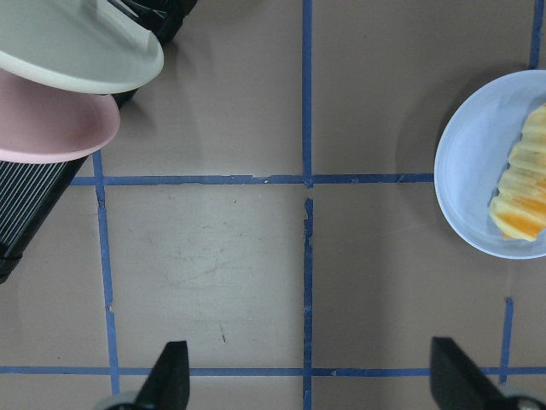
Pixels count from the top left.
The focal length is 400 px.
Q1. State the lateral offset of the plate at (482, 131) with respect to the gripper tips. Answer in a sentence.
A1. Taken left-right from the claw, the plate at (482, 131) is located 8.5 in right.

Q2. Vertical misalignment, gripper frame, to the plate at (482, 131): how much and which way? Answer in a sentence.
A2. The gripper's vertical error to the plate at (482, 131), expressed in its own frame, is 4.2 in up.

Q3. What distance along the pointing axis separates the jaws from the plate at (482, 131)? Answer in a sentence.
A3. For the fingertips to be even with the plate at (482, 131), the arm must advance 11.6 in.

